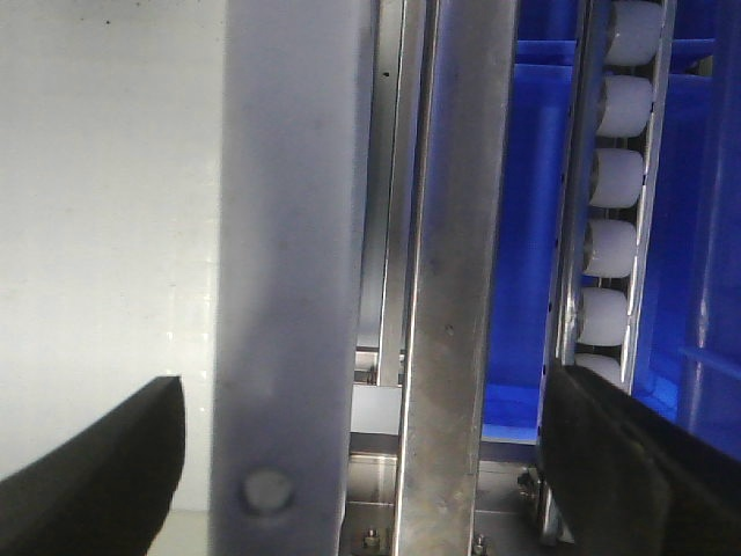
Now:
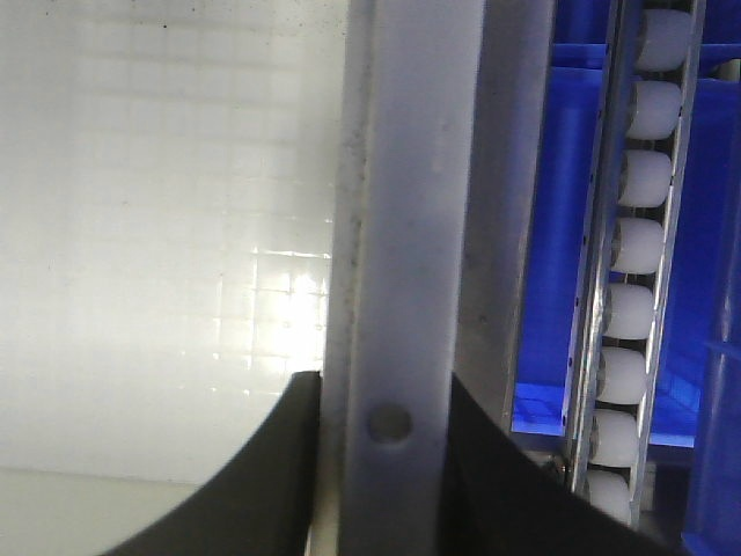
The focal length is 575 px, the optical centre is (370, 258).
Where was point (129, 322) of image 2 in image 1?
[74, 338]
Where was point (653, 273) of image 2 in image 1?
[627, 277]
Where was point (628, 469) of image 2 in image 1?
hidden
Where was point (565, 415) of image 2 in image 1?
[540, 424]
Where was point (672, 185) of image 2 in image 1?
[644, 185]
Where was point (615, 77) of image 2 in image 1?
[584, 72]
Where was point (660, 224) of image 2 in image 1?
[633, 225]
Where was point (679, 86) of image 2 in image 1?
[650, 81]
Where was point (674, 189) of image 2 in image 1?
[647, 189]
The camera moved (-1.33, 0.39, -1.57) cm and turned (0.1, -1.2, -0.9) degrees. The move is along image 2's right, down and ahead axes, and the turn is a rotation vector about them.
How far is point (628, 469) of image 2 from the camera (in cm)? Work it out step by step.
In image 1: hidden, so can't triangulate
Depth by eye: about 31.7 cm
